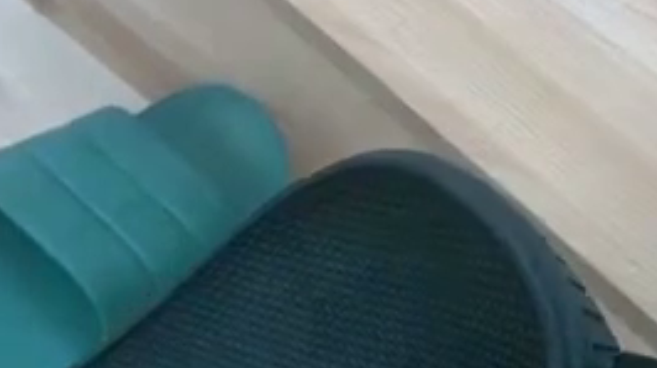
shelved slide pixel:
(393, 292)
